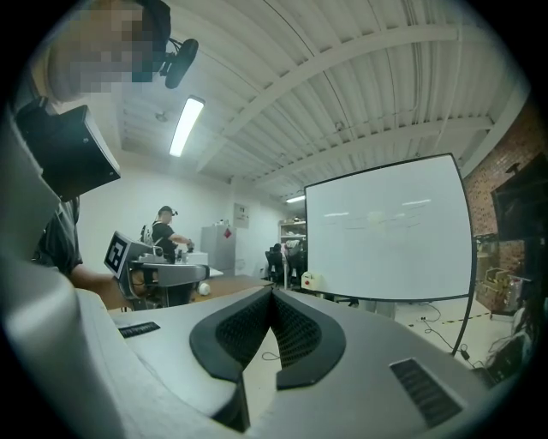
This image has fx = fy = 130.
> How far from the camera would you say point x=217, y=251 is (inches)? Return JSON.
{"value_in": 108.8}
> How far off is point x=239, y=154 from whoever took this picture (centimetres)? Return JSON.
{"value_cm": 306.0}
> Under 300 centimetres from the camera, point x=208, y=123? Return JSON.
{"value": true}
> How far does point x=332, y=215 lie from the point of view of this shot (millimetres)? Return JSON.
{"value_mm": 1146}
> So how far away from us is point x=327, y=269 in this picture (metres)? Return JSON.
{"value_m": 1.084}
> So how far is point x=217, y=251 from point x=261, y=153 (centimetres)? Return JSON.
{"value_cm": 254.4}
